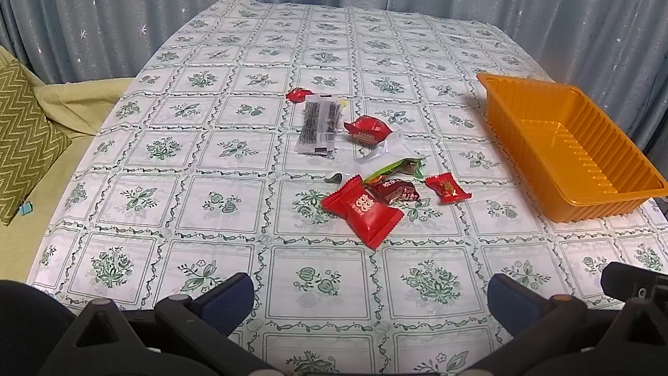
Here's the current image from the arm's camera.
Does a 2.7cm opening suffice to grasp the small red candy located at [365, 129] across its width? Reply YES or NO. NO.
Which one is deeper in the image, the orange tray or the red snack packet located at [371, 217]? orange tray
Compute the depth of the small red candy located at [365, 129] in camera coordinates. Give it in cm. 40.8
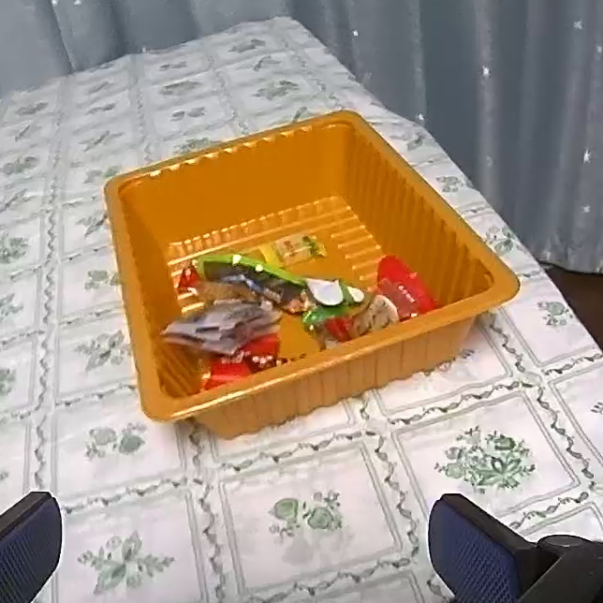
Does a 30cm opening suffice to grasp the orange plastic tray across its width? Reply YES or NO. YES.
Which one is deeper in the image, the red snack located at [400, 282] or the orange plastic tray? orange plastic tray
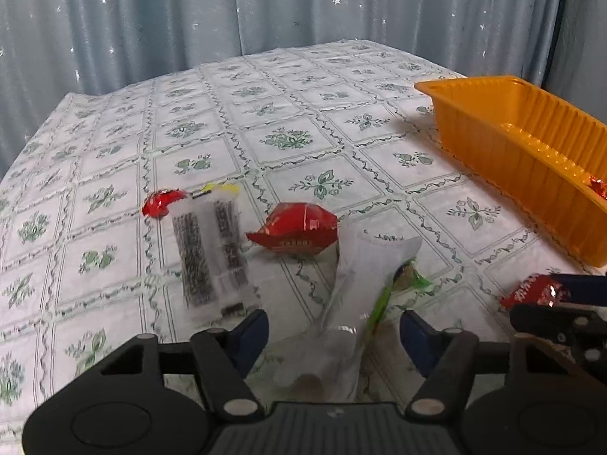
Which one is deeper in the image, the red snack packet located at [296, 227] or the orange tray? orange tray
